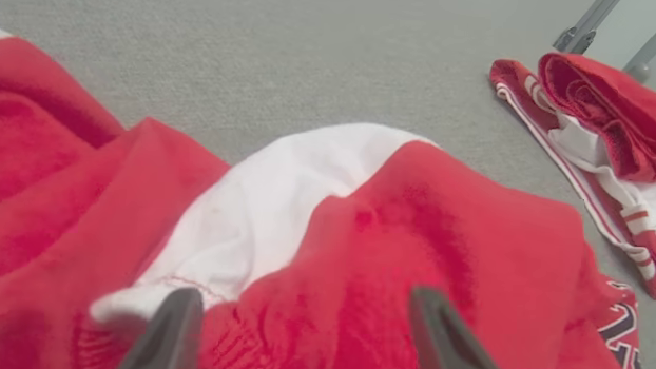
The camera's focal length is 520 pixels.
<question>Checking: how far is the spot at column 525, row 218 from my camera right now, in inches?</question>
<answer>Somewhere near 6.3 inches.</answer>
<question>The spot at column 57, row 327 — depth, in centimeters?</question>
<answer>That's 10.2 centimeters.</answer>
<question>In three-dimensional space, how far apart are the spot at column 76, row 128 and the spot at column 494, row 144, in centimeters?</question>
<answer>Close to 24.1 centimeters.</answer>
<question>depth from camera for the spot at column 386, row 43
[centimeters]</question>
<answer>The camera is 37.1 centimeters from the spot at column 386, row 43.</answer>
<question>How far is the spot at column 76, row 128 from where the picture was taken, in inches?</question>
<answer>6.1 inches or so.</answer>
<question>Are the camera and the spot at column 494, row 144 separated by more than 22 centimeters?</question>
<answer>yes</answer>
